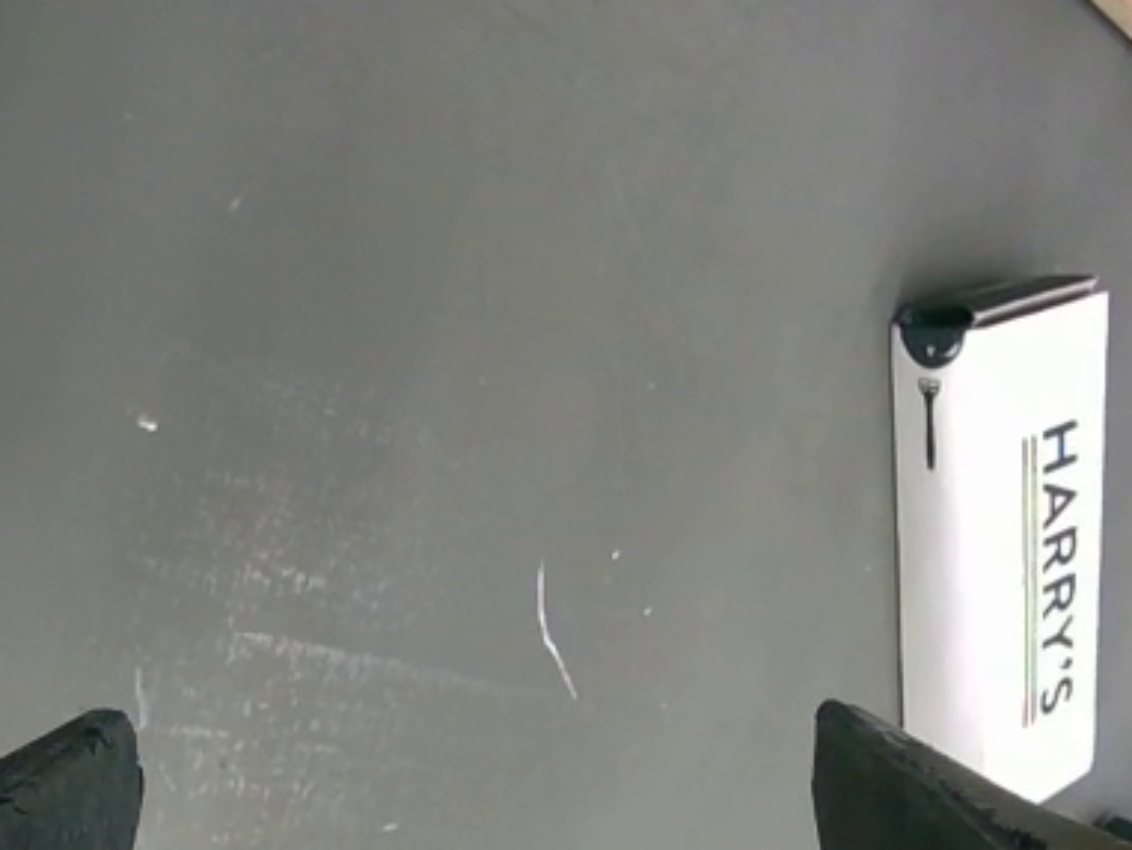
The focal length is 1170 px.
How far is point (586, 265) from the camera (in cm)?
28.7
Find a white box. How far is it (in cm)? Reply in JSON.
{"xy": [999, 370], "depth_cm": 32.4}
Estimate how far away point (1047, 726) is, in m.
0.375
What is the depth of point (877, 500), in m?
0.359
